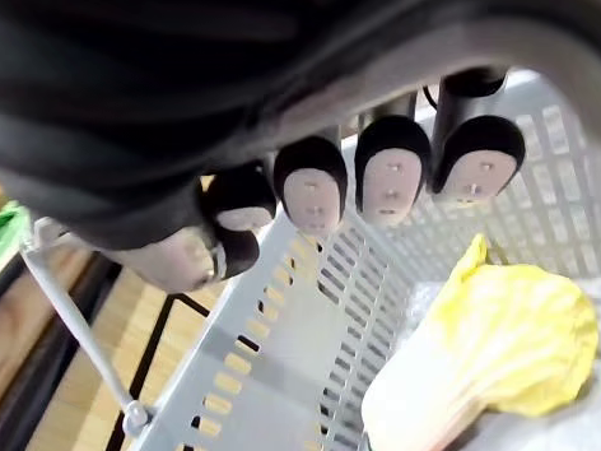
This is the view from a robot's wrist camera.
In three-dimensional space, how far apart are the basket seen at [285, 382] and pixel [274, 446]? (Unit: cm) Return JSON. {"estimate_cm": 4.0}
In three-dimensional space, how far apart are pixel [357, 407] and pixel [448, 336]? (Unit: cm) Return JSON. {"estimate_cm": 9.8}
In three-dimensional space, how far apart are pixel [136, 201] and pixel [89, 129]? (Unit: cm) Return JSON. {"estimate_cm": 1.9}
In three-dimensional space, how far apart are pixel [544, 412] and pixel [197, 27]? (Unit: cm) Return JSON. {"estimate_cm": 29.8}
